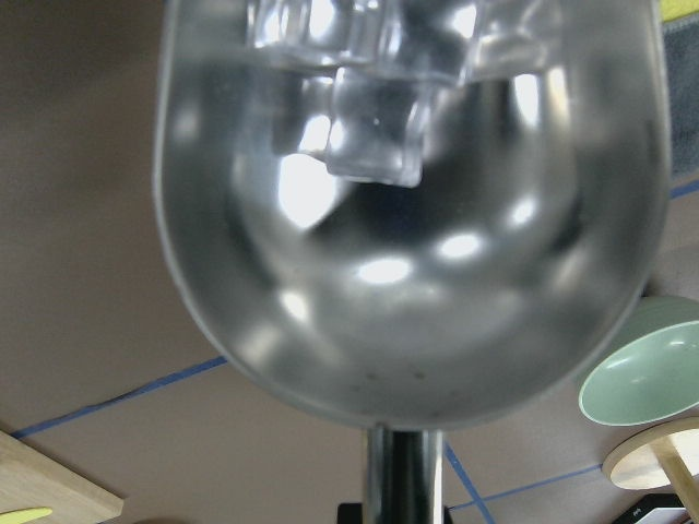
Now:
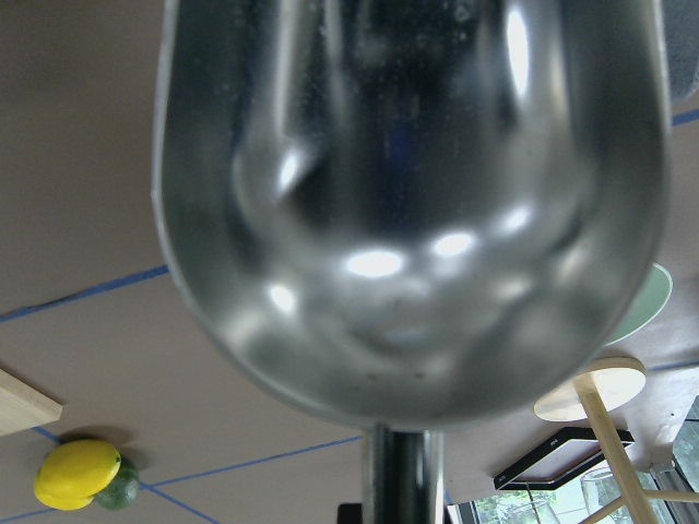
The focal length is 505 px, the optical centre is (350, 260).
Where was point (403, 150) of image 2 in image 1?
hidden
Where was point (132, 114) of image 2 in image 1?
hidden
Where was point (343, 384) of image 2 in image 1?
moved
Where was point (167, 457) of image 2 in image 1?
out of view
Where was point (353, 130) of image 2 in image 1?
hidden
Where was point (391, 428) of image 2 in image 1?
moved
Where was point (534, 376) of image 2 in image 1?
on the gripper
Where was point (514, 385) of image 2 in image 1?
on the gripper
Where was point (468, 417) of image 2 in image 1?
on the gripper
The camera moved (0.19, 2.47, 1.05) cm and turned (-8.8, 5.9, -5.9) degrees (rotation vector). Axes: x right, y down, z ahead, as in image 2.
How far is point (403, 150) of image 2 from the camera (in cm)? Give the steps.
Match in image 1: hidden, so can't triangulate
Depth by eye ≈ 11.0 cm
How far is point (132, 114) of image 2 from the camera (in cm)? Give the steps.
Match in image 1: hidden, so can't triangulate
Depth by eye ≈ 31.5 cm
